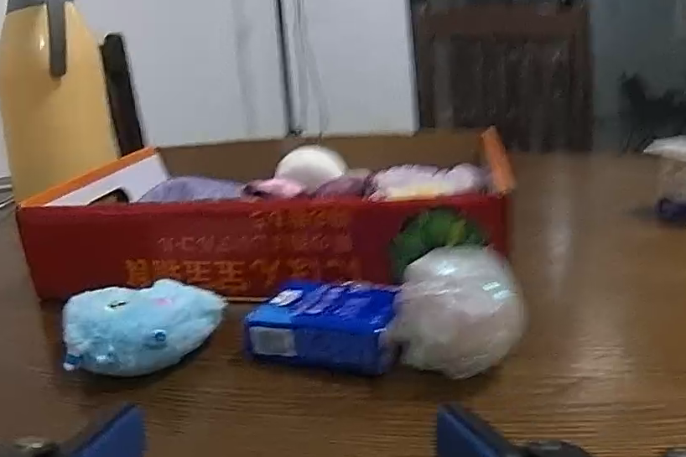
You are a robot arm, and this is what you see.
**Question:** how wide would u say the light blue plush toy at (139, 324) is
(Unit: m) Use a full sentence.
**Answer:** In reality, the light blue plush toy at (139, 324) is 0.046m wide.

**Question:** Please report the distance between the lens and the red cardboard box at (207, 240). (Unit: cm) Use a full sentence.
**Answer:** The z-distance from the camera to the red cardboard box at (207, 240) is 37.3cm.

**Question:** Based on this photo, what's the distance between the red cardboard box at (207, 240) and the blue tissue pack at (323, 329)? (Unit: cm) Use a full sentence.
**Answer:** A string stretched from the red cardboard box at (207, 240) to the blue tissue pack at (323, 329) would measure 10.9cm.

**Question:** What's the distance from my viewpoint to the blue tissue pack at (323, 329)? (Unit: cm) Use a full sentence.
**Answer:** From where the picture was taken, the blue tissue pack at (323, 329) is about 30.0cm away.

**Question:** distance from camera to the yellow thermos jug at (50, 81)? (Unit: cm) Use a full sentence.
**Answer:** The yellow thermos jug at (50, 81) is at a depth of 66.8cm.

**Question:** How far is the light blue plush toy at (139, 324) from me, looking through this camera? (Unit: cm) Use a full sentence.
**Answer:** Seen from the camera, the light blue plush toy at (139, 324) lies at a depth of 30.3cm.

